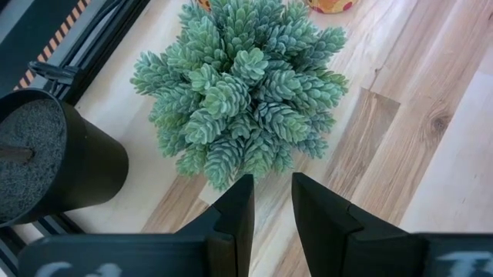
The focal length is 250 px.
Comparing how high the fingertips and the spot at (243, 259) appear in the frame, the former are higher.
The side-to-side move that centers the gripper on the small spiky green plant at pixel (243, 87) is 1.3 centimeters to the left.
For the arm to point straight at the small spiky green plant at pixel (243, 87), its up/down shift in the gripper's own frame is 3.6 centimeters up.
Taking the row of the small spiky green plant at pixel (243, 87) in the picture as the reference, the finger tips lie below it.
